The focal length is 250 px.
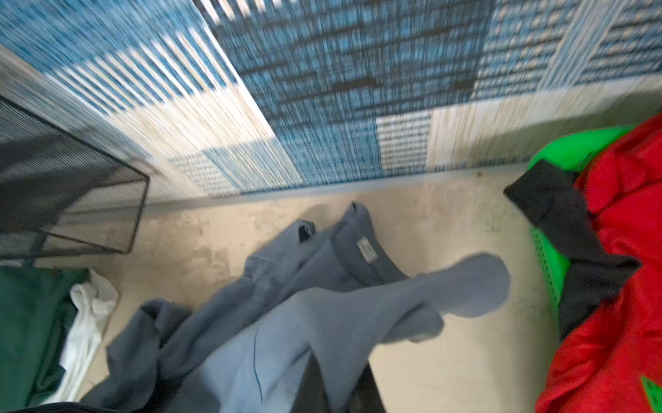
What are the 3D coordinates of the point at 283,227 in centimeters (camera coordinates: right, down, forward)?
(-7.9, 3.2, 41.4)

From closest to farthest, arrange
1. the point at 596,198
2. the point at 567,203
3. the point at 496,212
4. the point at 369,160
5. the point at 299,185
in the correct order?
the point at 567,203, the point at 596,198, the point at 496,212, the point at 369,160, the point at 299,185

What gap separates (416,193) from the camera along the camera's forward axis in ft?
1.236

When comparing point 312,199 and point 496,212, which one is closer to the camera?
point 496,212

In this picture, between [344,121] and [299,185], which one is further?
[299,185]

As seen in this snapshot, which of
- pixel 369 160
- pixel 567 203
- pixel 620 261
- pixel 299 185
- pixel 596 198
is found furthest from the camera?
pixel 299 185

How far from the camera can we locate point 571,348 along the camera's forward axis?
181 mm

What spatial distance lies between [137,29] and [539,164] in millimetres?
395

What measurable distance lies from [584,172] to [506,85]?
0.119m

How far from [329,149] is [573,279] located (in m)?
0.300

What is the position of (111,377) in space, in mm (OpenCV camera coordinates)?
(-295, 216, 339)

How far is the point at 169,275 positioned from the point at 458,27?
0.516 metres

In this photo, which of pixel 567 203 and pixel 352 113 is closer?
pixel 567 203

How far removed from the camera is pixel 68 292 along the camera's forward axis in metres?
0.416

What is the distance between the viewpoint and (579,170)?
26.6 cm

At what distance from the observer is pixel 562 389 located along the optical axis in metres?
0.177

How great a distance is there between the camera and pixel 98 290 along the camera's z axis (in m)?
0.437

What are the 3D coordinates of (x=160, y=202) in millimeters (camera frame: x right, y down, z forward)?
(-351, -8, 521)

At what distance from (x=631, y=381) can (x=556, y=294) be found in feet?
0.202

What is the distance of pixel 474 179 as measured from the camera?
362mm

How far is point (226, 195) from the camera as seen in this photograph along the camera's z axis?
19.46 inches

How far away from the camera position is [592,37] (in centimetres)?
22.5

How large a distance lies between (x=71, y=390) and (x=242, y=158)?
418 millimetres
